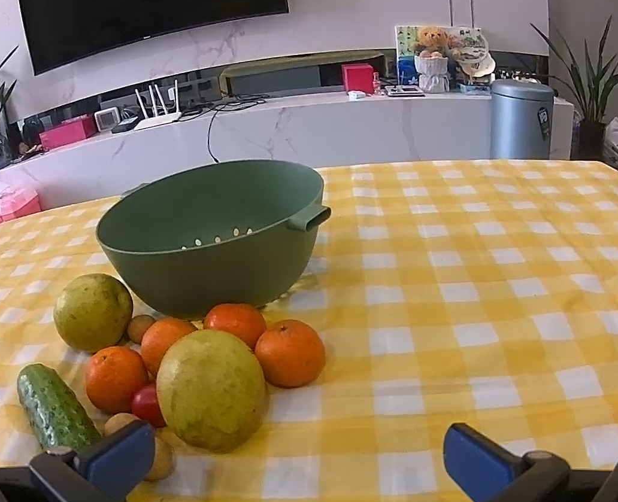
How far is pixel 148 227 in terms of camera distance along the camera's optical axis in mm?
419

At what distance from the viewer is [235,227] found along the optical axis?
464 mm

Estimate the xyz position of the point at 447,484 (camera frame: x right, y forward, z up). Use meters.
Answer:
(0.073, 0.200, -0.118)

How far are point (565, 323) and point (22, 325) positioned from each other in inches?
19.02

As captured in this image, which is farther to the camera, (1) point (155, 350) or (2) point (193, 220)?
(2) point (193, 220)

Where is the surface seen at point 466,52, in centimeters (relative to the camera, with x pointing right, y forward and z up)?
(67.6, 173.8, 88.6)

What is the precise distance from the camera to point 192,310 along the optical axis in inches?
12.74

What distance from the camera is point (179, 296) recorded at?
0.313 metres

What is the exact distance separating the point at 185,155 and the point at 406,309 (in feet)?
5.325

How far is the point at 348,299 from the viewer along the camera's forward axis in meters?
0.354

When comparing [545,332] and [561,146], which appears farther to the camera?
[561,146]

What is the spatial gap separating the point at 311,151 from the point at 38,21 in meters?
1.427

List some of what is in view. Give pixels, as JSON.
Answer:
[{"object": "green colander", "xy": [212, 240]}]

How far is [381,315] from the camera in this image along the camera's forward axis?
0.332 m

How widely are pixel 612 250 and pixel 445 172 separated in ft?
0.873

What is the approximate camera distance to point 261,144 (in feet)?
5.812

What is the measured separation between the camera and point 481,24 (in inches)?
68.03

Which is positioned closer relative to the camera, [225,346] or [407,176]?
[225,346]
